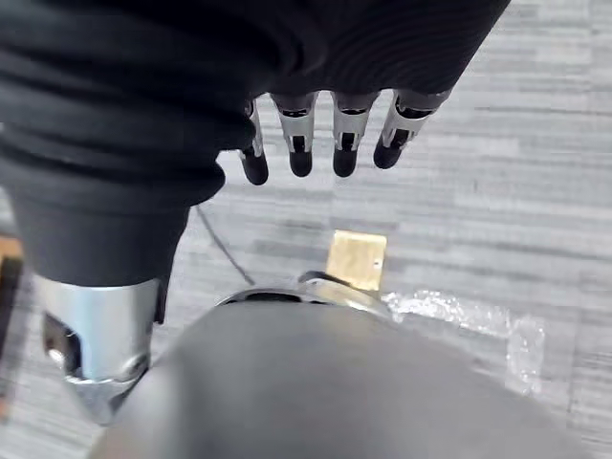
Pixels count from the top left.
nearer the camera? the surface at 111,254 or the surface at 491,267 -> surface at 111,254
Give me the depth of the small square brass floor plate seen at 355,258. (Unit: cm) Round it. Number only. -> 62
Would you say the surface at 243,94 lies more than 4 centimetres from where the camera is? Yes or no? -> yes
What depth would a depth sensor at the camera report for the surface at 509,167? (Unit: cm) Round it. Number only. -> 59
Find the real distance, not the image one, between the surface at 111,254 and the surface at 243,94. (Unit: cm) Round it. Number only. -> 5
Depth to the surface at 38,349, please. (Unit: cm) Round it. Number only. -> 78
